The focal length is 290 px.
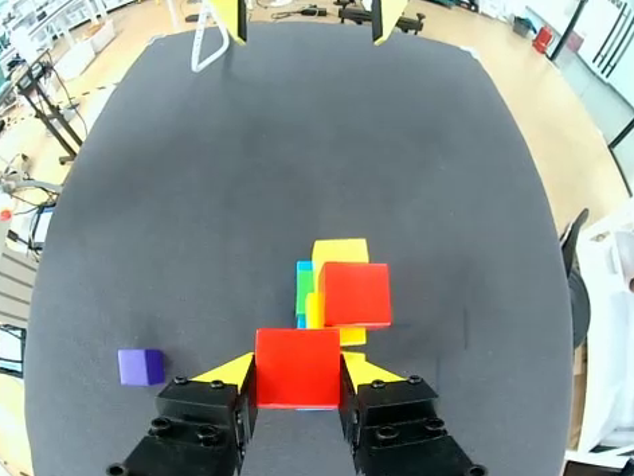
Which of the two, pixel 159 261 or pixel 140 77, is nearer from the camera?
pixel 159 261

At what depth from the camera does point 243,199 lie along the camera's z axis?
0.895ft

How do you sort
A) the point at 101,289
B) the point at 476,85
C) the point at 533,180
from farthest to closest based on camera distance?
the point at 476,85 → the point at 533,180 → the point at 101,289

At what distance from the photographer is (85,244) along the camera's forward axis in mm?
243

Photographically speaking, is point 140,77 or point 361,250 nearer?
point 361,250

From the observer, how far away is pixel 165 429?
0.186 feet

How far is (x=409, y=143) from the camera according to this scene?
1.037ft

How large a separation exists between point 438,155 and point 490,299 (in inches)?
6.97

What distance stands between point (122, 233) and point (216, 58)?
0.315 m

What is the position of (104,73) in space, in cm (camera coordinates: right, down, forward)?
(-176.2, -143.0, 158.1)

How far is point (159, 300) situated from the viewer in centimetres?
22.8

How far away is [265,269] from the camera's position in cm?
24.6

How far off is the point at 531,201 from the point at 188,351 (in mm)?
435

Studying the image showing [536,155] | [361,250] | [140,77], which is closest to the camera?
[361,250]

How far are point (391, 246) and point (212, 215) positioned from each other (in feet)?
0.570

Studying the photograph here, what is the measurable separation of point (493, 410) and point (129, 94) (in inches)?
25.07

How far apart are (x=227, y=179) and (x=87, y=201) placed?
0.189 m

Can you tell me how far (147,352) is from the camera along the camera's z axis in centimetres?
18.5

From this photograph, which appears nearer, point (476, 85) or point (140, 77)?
point (140, 77)

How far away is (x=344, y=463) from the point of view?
0.182 meters

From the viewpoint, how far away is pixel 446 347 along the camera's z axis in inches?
8.92

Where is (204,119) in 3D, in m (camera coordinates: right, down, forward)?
(-0.139, -0.151, 0.316)

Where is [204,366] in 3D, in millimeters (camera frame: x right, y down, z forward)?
(-94, 107, 209)
